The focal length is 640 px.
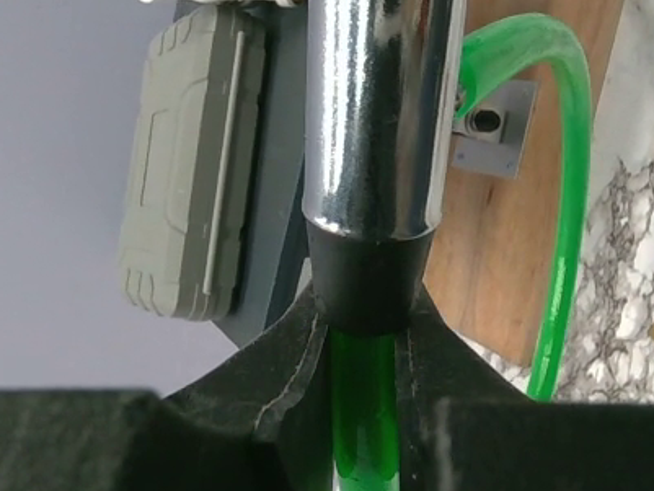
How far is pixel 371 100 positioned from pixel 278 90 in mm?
336

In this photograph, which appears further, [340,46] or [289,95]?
[289,95]

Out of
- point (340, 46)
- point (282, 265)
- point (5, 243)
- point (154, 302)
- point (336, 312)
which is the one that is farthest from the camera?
point (5, 243)

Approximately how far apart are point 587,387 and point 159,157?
40.1cm

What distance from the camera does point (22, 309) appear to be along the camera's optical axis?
0.624 metres

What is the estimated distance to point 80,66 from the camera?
0.590 meters

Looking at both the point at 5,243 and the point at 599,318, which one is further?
the point at 5,243

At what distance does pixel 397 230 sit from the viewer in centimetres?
9.3

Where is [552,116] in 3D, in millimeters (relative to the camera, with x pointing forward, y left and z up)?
(588, -216, 124)

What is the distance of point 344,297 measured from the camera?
10.1 cm

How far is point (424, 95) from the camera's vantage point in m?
0.085

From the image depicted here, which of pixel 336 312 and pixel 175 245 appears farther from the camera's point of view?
pixel 175 245

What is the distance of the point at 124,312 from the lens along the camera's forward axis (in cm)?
67.0

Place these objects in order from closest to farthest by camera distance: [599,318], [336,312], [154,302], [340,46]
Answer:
[340,46]
[336,312]
[154,302]
[599,318]

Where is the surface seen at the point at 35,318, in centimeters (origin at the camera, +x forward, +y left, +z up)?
(63.1, 27.0, -6.7)

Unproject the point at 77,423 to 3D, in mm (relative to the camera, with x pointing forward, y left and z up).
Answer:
(36, 13, -9)

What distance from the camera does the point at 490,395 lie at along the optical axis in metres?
0.077

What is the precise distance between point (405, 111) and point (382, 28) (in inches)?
0.45

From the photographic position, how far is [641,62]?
1.714 feet

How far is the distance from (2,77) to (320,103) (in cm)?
56.6

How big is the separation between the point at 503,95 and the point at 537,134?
6.6cm

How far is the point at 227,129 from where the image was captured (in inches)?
15.81

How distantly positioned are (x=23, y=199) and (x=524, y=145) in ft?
1.539
